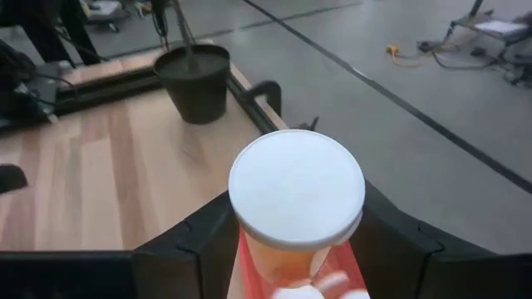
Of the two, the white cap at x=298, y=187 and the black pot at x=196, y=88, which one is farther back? The black pot
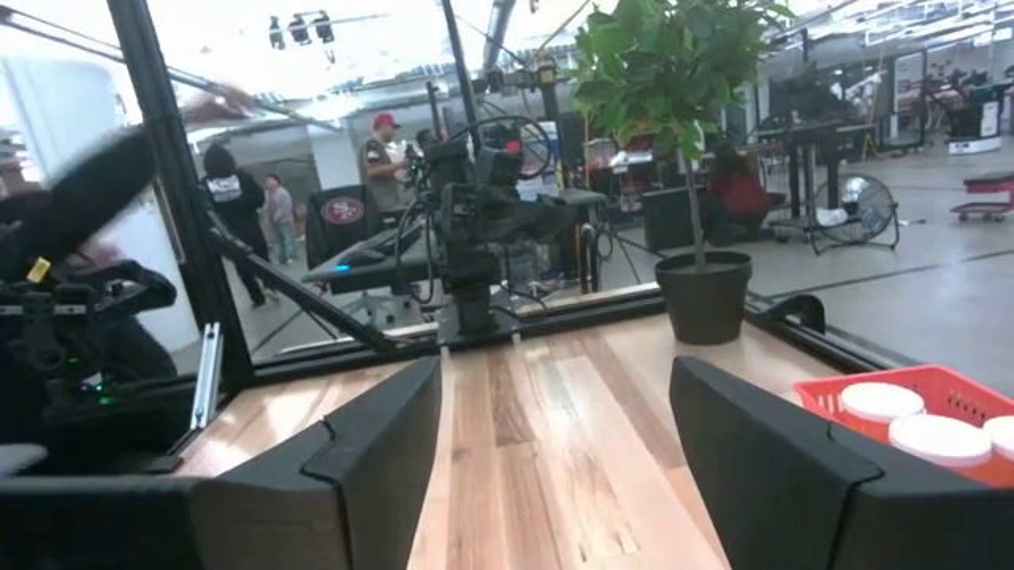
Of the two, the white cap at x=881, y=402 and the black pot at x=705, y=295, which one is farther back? The black pot
